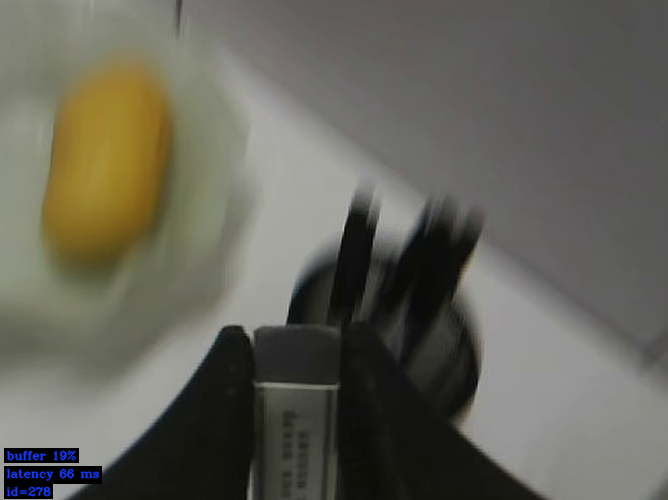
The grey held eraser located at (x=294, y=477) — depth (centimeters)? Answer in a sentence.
Measured from the camera, the grey held eraser located at (x=294, y=477) is 10.5 cm away.
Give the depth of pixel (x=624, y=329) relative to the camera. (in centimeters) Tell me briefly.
By my estimate, pixel (x=624, y=329) is 40.0 cm from the camera.
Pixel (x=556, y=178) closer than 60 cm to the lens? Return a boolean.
True
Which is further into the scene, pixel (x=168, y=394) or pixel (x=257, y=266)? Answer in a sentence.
Checking pixel (x=168, y=394) against pixel (x=257, y=266), the farther from the camera turns out to be pixel (x=257, y=266).
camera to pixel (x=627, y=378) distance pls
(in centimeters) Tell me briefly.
The photo places pixel (x=627, y=378) at a depth of 40.2 cm.
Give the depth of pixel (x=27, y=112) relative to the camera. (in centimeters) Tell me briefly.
Measured from the camera, pixel (x=27, y=112) is 40.7 cm away.
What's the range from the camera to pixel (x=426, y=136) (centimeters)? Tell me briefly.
In camera coordinates, pixel (x=426, y=136) has a depth of 39.0 cm.
